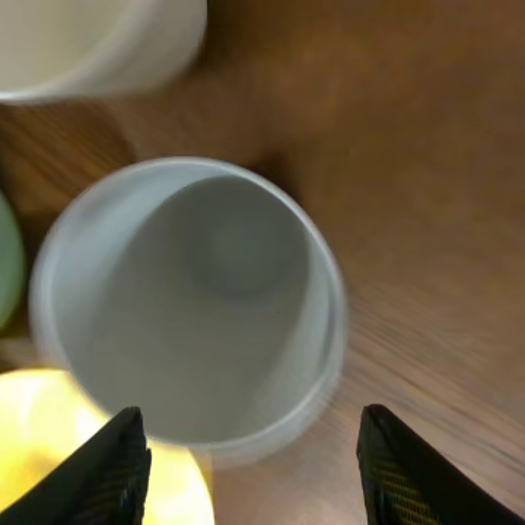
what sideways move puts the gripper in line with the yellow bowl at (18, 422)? 4.5 in to the left
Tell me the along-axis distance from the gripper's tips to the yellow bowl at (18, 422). 3.8 in
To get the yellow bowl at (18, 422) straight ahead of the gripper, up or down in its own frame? down
